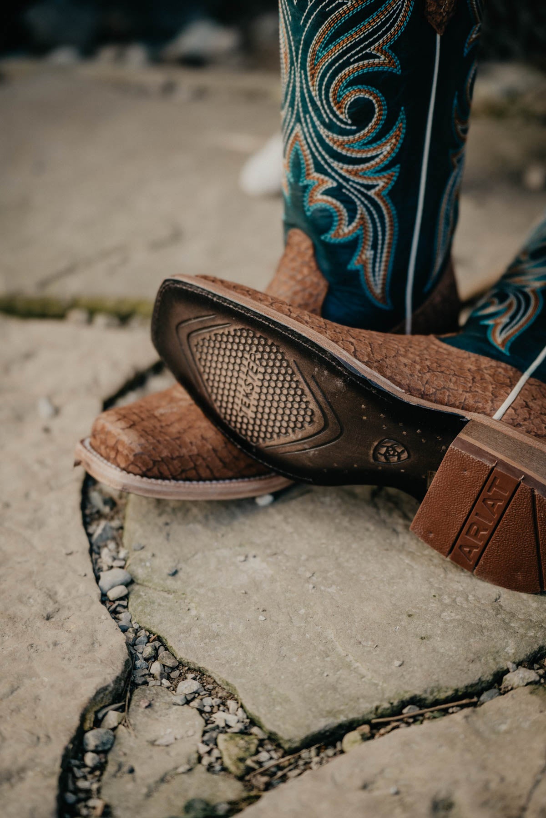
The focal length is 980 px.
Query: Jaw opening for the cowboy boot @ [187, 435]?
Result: Roughly 9.5 cm
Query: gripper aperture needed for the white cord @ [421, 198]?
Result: Roughly 0.4 cm
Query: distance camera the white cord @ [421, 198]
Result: Roughly 68.8 cm
